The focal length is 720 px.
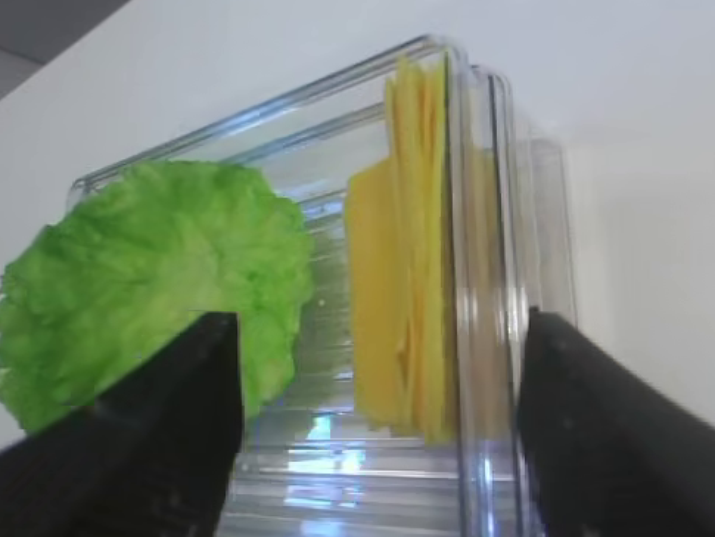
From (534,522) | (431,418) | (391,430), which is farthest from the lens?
(391,430)

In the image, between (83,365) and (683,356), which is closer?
(683,356)

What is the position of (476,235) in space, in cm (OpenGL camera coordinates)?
(3.0, 0.8, -17.7)

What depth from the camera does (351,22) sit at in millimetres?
313

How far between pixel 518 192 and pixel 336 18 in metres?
0.16

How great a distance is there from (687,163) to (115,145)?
1.085 feet

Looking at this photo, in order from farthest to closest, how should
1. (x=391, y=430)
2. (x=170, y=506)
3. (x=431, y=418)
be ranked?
(x=391, y=430) → (x=431, y=418) → (x=170, y=506)

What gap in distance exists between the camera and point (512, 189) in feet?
0.64

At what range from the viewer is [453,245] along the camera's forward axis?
167 millimetres

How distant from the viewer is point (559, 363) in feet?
0.32

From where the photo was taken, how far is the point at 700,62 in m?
0.21

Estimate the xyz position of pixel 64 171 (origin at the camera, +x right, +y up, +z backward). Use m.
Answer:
(-0.188, 0.062, -0.467)

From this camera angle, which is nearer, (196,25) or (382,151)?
(382,151)

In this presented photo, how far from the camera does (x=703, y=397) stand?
0.20m

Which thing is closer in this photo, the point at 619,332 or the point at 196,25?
the point at 619,332

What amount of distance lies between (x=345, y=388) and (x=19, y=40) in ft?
3.91

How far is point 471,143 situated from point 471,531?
9.2 centimetres

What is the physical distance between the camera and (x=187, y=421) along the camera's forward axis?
0.10m

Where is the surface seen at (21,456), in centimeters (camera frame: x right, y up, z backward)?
(-3.4, -1.9, -7.6)

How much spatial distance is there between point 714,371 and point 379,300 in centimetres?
9.7

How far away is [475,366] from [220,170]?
139mm

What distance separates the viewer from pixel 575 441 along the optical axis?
0.09 m

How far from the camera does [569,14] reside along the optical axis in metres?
0.24
